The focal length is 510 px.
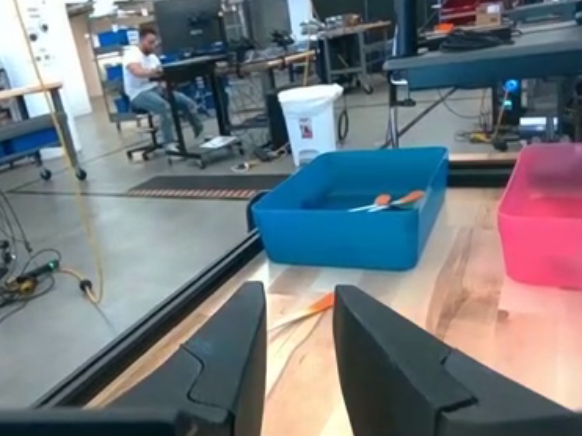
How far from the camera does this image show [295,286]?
20.77 inches

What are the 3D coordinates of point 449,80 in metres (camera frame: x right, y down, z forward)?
(0.345, -0.301, 1.139)

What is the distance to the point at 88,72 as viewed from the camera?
5.56 m

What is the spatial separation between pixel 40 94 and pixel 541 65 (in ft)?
16.88

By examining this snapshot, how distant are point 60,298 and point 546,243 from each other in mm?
2612

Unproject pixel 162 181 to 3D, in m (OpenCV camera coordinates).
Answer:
(-1.165, -0.332, 4.512)

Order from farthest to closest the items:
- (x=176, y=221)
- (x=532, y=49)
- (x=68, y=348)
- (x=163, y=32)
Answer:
(x=163, y=32), (x=176, y=221), (x=68, y=348), (x=532, y=49)

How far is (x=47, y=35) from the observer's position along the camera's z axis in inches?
203.43

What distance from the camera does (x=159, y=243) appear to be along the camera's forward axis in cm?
313.7

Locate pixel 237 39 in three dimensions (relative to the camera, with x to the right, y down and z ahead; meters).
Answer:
(-0.536, -1.766, 5.004)

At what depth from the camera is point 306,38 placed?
5.35 m

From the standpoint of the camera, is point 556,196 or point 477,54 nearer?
point 556,196

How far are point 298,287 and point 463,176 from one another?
357mm

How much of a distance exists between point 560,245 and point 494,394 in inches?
16.80

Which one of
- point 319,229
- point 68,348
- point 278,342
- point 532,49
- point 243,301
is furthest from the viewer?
point 68,348

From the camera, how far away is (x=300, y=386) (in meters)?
0.38

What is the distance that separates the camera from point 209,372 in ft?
0.22

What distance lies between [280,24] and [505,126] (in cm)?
309.5

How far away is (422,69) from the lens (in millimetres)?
1145

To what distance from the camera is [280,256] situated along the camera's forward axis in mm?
578

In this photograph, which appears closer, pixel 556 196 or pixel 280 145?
pixel 556 196

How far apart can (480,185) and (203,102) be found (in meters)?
4.86

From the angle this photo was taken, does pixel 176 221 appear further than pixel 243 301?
Yes
